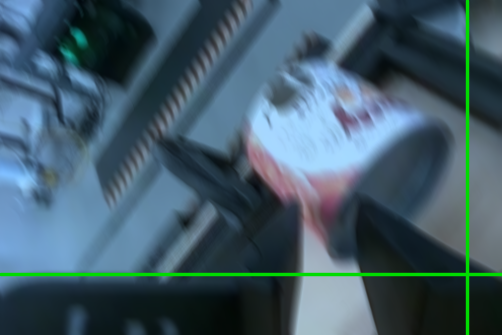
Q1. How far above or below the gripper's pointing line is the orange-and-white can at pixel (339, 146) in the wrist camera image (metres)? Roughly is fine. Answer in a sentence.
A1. Looking through the wrist camera, the vertical separation between the gripper's forward line and the orange-and-white can at pixel (339, 146) is 0.02 m up.

